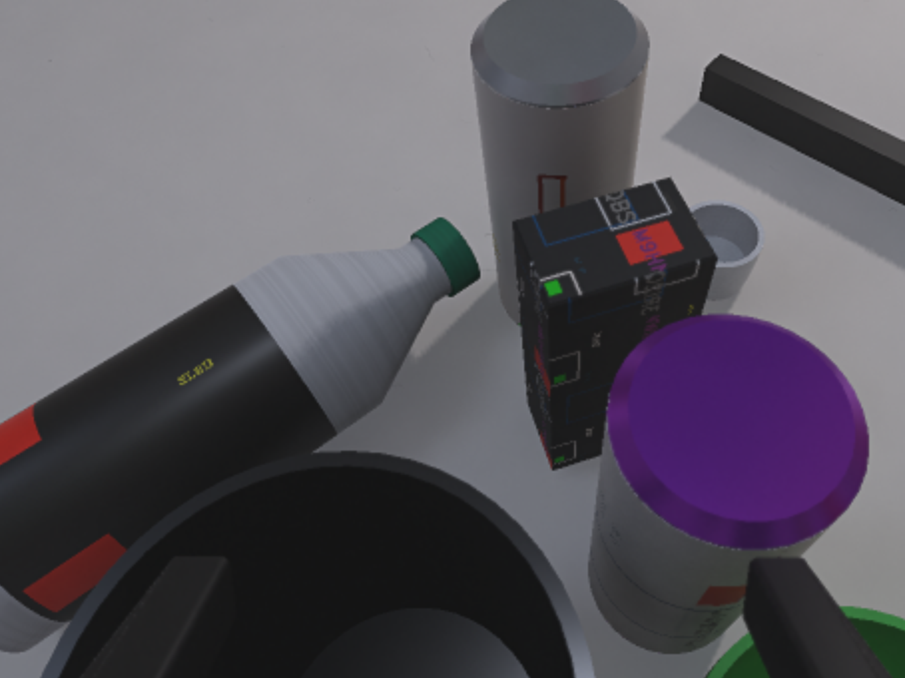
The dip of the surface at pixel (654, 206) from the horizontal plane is 0 deg.
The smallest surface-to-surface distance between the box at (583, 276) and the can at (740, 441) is 23 millimeters.
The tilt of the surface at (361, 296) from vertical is 53 deg.
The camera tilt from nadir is 32 deg.
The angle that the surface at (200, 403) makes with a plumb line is 61 deg.
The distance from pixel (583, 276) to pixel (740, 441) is 64 millimeters.
